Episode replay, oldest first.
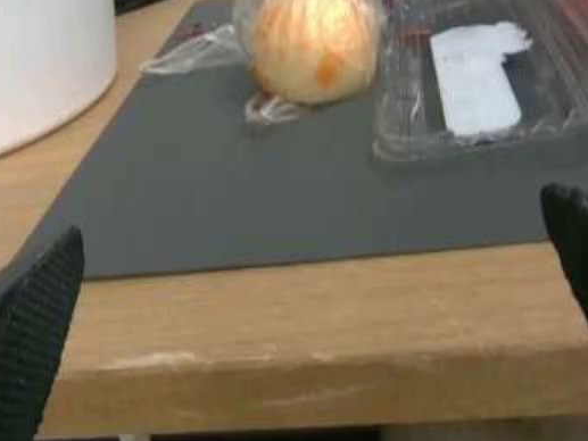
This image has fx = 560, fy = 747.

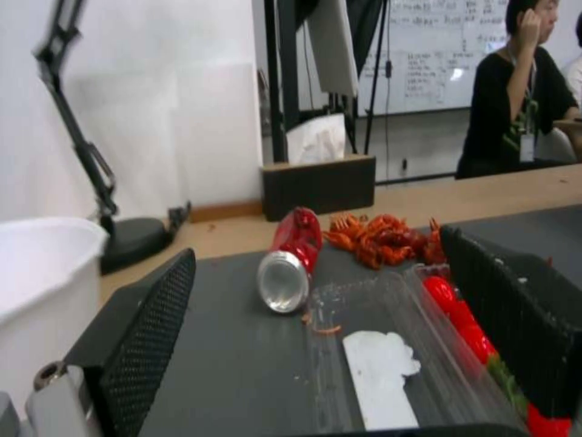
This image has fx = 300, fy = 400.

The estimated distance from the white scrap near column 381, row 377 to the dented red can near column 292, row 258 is 4.8 inches.
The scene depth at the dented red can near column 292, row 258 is 12.2 inches.
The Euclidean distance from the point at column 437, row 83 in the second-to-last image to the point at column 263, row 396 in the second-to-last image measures 7.2 inches.
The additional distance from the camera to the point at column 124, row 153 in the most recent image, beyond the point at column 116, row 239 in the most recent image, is 4.8 inches.
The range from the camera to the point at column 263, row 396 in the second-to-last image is 7.1 inches.
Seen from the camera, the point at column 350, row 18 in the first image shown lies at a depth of 12.0 inches.
